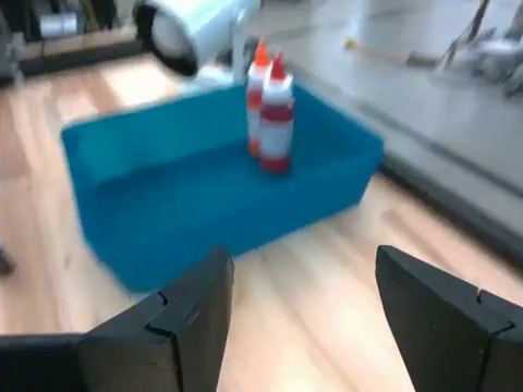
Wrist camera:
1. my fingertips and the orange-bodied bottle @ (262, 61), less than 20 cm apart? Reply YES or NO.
NO
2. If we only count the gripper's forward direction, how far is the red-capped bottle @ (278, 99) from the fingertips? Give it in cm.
approx. 25.0 cm
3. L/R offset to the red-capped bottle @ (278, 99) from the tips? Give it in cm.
left 0.4 cm
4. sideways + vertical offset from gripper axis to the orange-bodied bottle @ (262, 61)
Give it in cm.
left 2.0 cm; up 6.0 cm
